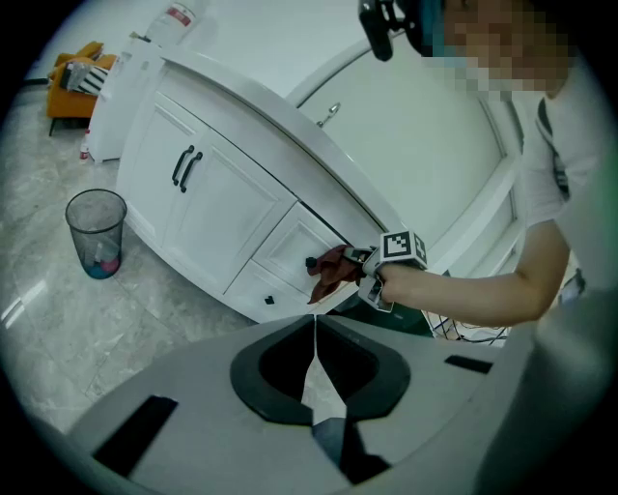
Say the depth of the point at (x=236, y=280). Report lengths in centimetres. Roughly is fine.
~45 centimetres.
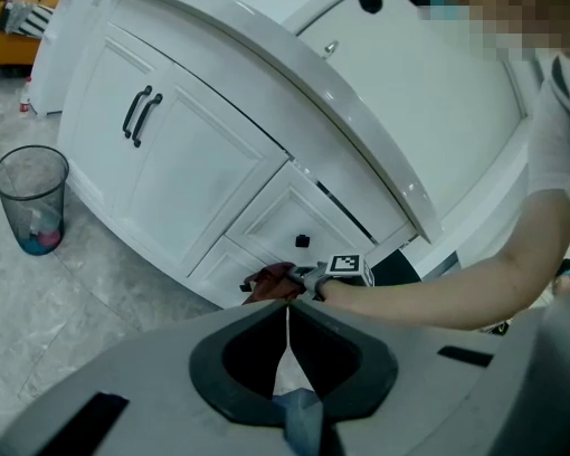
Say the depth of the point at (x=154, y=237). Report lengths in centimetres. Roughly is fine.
~38 centimetres.
